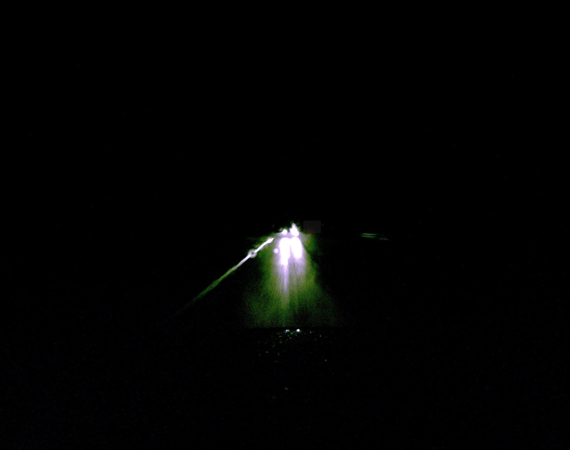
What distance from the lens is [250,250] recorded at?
12436 mm

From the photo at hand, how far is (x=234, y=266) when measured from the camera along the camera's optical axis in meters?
7.78

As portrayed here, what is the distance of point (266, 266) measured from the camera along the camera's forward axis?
8332mm

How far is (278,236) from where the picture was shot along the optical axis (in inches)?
1184

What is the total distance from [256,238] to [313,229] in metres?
20.9

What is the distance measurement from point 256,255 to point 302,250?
10.9 feet

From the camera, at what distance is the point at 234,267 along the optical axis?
7718 mm

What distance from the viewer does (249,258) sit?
33.5 ft

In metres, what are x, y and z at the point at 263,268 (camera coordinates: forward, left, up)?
(8.01, 0.90, -1.64)

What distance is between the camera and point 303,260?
958 cm

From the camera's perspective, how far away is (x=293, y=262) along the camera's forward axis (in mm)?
8991

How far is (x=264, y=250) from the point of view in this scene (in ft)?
45.3

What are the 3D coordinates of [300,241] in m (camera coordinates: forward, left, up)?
(20.76, -1.52, -1.47)

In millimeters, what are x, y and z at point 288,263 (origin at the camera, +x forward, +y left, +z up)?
(9017, -106, -1616)

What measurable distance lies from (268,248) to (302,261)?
579 cm

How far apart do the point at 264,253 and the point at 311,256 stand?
3052 mm
